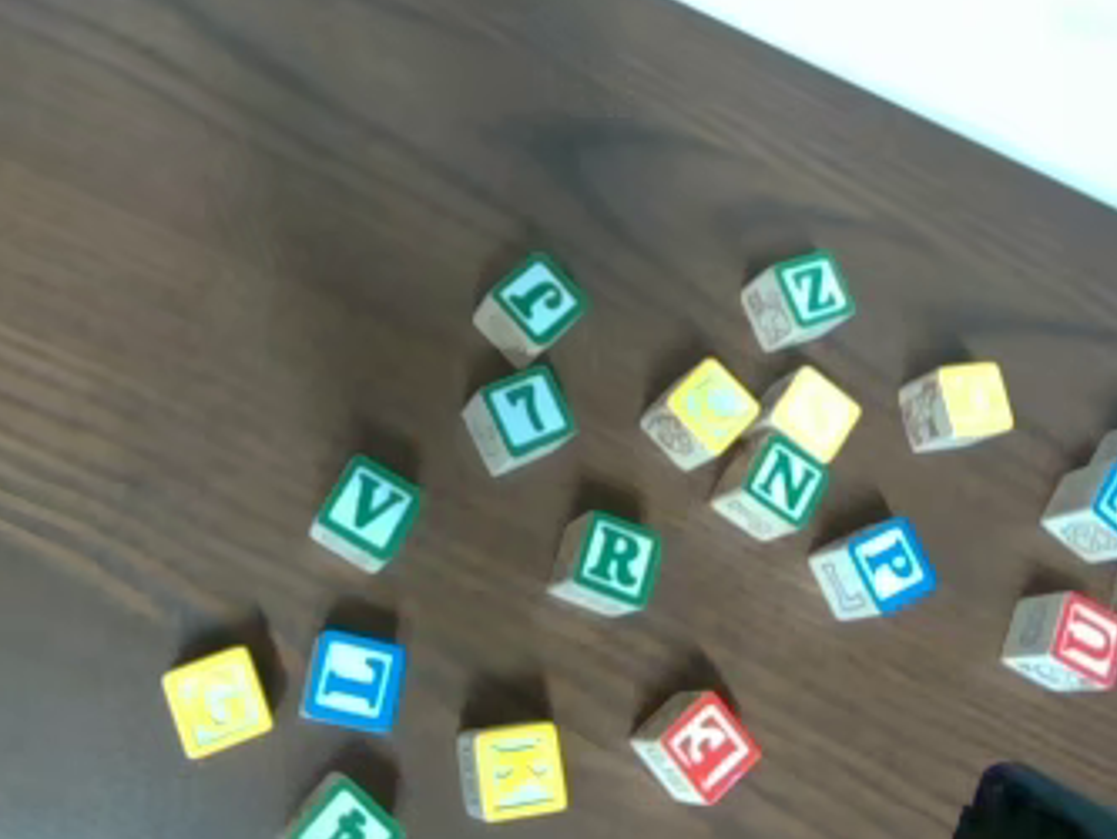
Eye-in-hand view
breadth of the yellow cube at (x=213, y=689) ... 1.2 inches.
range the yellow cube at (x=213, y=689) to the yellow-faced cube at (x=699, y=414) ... 8.3 inches.
